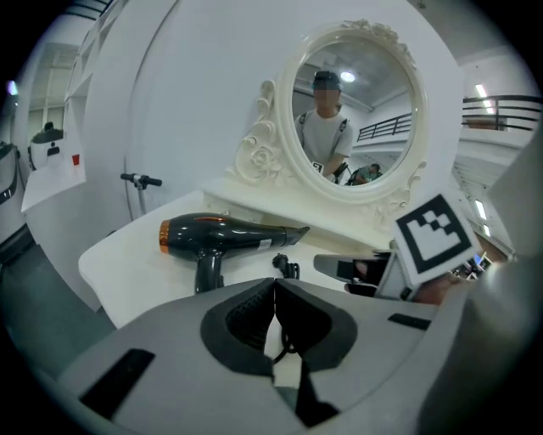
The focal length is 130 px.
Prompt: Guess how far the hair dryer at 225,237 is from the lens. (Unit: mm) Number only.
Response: 196

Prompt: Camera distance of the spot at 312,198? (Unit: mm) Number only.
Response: 392

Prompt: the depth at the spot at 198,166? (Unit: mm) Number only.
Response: 420

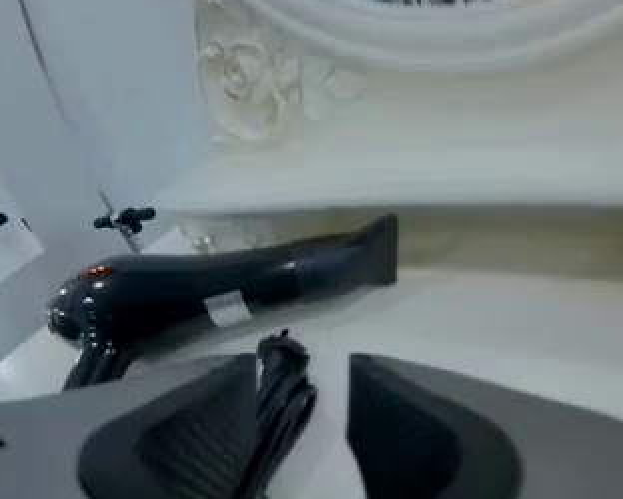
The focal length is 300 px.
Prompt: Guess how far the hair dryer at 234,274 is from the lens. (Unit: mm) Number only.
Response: 201

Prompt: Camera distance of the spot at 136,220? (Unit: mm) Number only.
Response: 645

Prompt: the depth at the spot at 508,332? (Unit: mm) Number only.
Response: 182

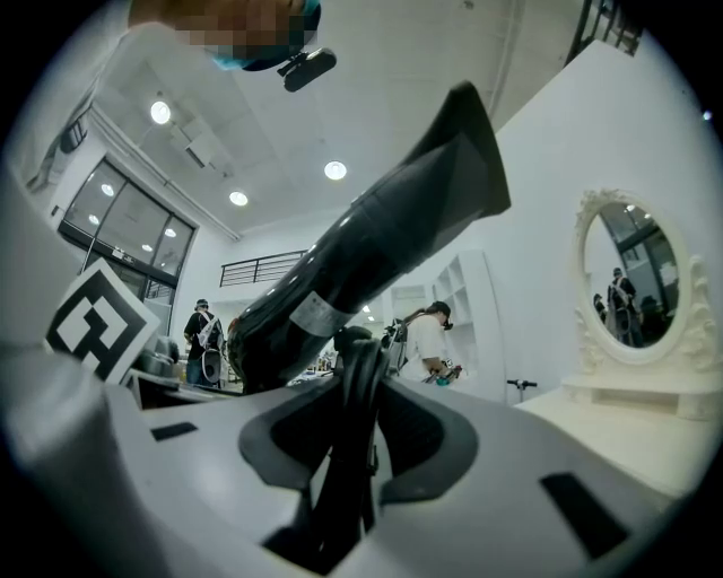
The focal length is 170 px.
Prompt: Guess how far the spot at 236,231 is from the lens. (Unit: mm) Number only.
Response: 5184

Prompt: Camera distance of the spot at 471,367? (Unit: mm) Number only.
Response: 1381

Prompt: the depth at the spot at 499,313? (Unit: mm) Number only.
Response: 1196

